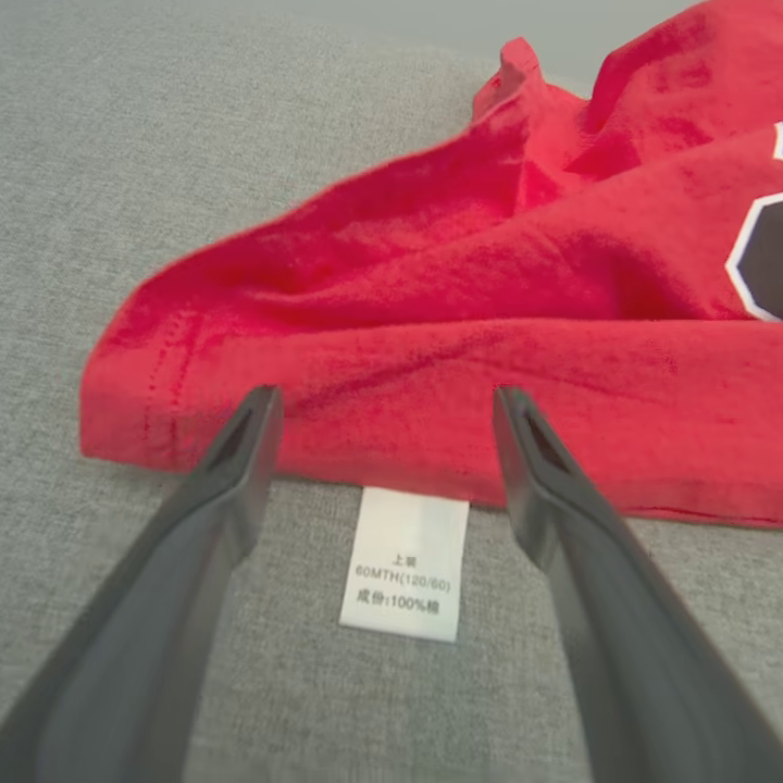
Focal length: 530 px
Find the depth of the garment.
(A) 5 inches
(B) 3 inches
-> (A)
What is the depth value of the white care label?
(A) 11 inches
(B) 5 inches
-> (B)
Please check if the white care label's width goes beyond 2 inches.
(A) Yes
(B) No
-> (B)
Measure the straight-line distance from the white care label seen at (411, 525) to the garment seen at (571, 257).
(A) 6 inches
(B) 3 inches
(C) 12 inches
(D) 2 inches
-> (B)
